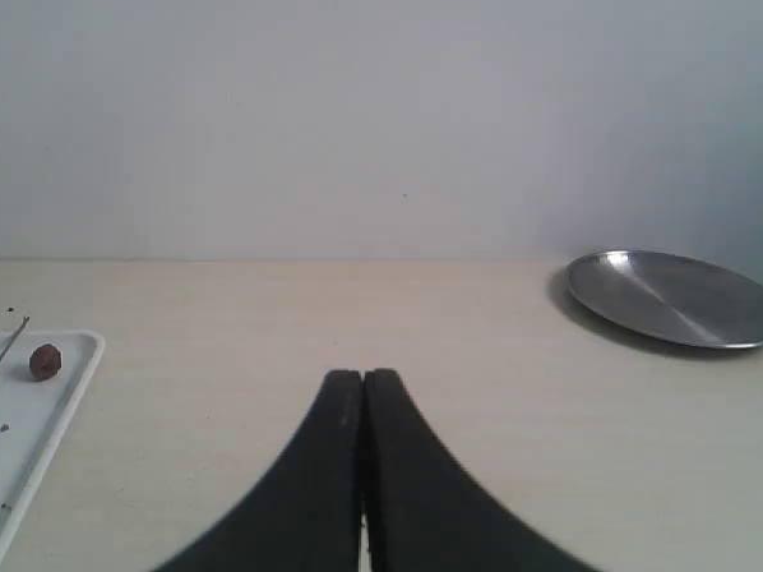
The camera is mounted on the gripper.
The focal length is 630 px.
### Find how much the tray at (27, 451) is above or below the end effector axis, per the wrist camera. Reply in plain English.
In the gripper's own frame, the tray at (27, 451)'s up/down displacement from the approach line is 19.0 centimeters down.

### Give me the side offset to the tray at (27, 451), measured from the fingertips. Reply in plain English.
Laterally, the tray at (27, 451) lies away from the gripper tips by 20.6 centimeters left.

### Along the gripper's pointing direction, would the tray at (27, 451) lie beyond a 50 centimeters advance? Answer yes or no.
no

